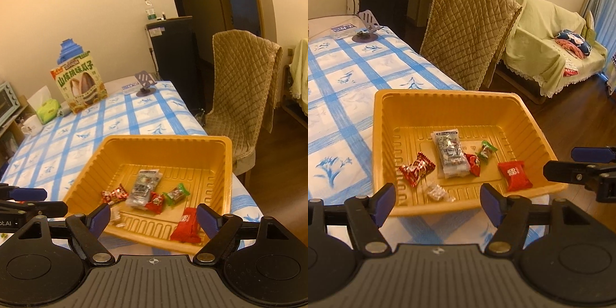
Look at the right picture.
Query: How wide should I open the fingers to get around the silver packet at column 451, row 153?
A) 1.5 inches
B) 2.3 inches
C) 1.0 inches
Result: A) 1.5 inches
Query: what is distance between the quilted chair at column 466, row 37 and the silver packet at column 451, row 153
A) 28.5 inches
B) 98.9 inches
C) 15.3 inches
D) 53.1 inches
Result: A) 28.5 inches
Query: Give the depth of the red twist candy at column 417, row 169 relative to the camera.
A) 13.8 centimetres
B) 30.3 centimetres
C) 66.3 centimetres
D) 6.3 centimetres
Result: B) 30.3 centimetres
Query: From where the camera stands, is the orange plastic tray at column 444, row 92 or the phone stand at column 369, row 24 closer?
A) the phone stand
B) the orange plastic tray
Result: B) the orange plastic tray
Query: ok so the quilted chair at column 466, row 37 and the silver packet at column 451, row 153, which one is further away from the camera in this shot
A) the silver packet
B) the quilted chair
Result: B) the quilted chair
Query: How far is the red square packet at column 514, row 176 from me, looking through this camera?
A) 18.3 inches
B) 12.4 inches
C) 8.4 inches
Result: B) 12.4 inches
